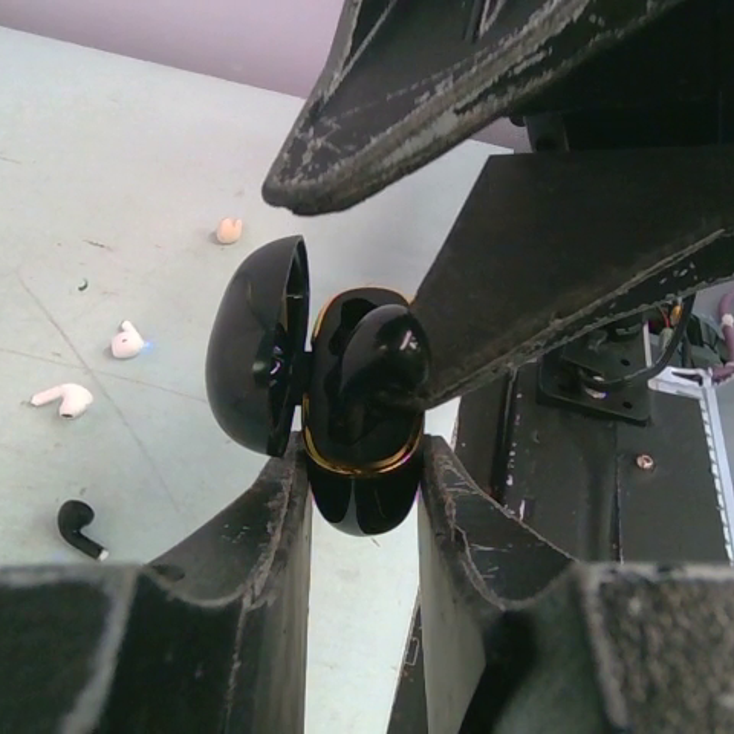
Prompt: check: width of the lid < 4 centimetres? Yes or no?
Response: Yes.

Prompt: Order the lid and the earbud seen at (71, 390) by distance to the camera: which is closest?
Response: lid

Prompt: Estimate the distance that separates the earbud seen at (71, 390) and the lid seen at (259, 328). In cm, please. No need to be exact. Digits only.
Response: 27

